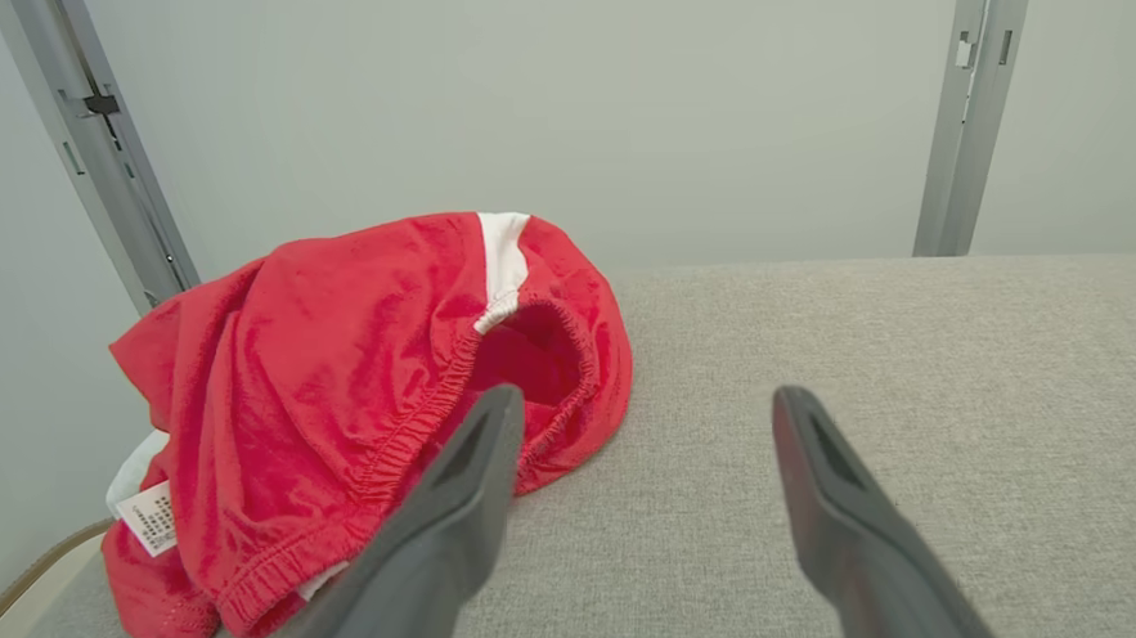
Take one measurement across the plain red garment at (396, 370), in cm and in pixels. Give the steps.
True size ≈ 22.9 cm
Edges: (170, 493), (591, 265)
Apparent size = √((591 − 170)² + (493 − 265)²) = 479 px
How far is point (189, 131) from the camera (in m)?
0.756
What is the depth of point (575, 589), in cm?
25.2
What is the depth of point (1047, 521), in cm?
25.9
